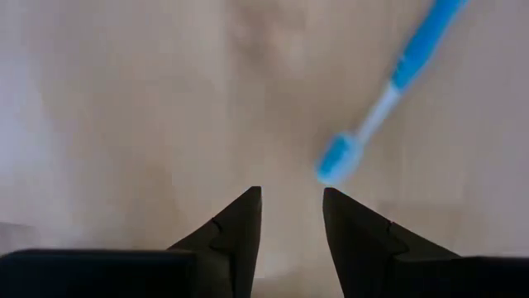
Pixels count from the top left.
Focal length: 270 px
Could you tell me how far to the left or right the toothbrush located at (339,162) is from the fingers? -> The lateral shift required before the jaws line up with the toothbrush located at (339,162) is 0.033 m right.
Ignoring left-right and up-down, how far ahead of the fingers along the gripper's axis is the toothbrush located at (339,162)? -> To be level with the toothbrush located at (339,162), the gripper must still advance 0.052 m.
